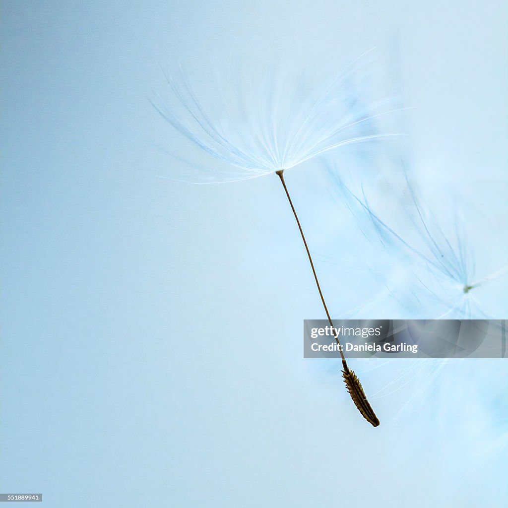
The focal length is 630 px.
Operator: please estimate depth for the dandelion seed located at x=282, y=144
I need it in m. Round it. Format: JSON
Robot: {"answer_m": 0.03}
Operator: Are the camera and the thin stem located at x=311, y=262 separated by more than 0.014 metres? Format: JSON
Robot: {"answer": true}
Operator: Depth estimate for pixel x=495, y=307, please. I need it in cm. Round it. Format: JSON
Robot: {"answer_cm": 3}
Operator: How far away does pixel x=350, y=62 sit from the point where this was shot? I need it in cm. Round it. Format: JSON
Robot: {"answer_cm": 3}
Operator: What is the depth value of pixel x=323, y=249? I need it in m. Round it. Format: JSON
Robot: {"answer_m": 0.03}
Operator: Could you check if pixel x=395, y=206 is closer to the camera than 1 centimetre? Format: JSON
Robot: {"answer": false}
